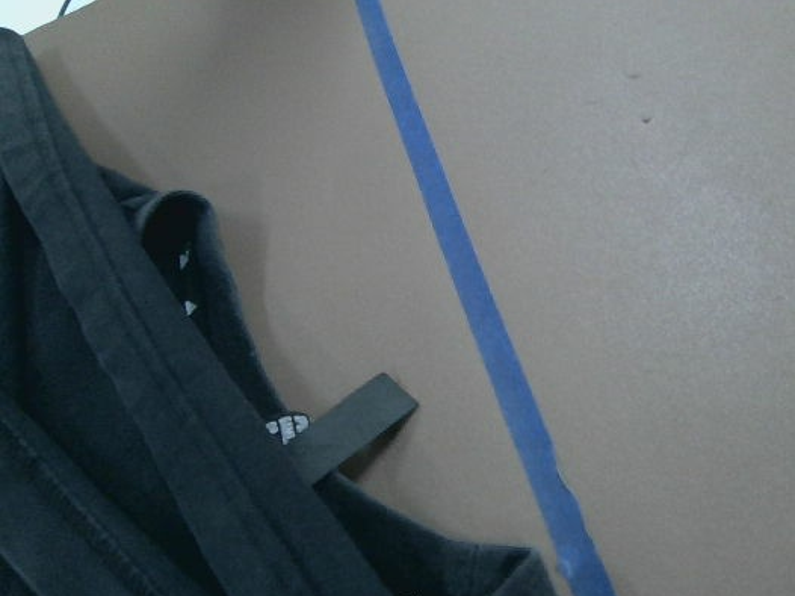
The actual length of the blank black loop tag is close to 1.5 inches.
